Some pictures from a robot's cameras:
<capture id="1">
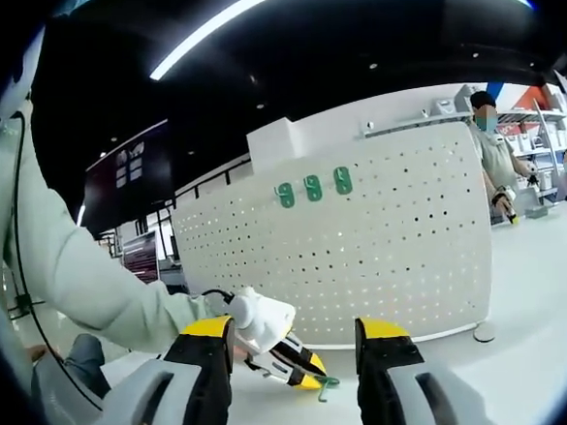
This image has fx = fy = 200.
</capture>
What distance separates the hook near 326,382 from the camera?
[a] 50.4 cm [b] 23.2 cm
b
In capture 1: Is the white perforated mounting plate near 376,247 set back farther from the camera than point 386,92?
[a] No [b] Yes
a
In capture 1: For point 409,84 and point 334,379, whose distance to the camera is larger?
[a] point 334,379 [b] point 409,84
b
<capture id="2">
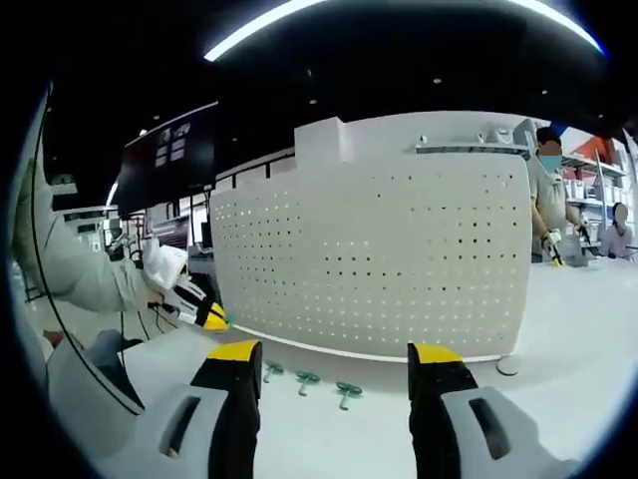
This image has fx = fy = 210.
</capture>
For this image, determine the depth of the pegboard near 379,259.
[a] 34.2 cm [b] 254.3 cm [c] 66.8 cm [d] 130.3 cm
a
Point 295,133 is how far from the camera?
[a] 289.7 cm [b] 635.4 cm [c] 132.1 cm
a
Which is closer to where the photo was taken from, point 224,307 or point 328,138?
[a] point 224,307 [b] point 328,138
a
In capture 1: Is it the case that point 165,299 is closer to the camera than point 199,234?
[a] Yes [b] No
a
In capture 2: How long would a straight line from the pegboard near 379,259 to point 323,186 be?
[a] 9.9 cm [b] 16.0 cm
b
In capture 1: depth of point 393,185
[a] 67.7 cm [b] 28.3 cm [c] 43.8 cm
b
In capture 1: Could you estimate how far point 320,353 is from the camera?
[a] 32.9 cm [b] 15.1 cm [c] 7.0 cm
a
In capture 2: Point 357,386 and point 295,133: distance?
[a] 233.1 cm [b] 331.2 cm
b
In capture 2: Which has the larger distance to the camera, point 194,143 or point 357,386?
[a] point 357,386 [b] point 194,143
b
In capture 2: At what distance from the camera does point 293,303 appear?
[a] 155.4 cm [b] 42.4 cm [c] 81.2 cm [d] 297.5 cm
b
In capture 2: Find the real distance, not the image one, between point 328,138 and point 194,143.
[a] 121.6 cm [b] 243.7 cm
b
